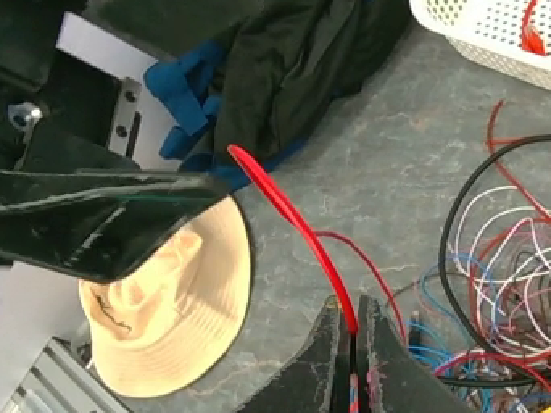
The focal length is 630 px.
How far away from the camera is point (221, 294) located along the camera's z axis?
71.6 cm

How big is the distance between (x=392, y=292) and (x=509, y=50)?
0.843ft

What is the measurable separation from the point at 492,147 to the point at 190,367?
0.399m

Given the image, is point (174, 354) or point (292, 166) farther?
point (292, 166)

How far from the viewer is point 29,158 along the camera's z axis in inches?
10.87

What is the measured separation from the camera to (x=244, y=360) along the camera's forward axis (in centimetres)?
68.0

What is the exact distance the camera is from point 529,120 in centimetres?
61.4

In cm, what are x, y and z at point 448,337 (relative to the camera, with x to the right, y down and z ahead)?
(15.8, 12.0, 55.8)

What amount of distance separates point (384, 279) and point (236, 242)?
0.200 meters

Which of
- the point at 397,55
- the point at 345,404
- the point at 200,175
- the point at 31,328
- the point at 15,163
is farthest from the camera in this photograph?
the point at 31,328

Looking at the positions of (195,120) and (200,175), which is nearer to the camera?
(200,175)

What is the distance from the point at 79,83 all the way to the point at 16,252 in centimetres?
9.8

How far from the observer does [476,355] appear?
0.520 meters

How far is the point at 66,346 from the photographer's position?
0.859 meters

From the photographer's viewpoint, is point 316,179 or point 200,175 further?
point 316,179

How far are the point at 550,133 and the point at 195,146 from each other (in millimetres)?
418

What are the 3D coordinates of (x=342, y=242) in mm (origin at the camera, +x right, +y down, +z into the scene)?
(73, 39, 678)

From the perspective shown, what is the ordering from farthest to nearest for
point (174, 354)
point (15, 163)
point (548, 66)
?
point (174, 354)
point (548, 66)
point (15, 163)

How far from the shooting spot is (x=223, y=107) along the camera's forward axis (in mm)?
765

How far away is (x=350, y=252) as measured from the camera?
2.185 ft

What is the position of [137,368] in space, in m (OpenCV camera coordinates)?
(-0.152, 0.182, 0.729)

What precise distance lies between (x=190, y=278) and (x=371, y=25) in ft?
1.134

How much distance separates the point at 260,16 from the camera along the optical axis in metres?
0.732
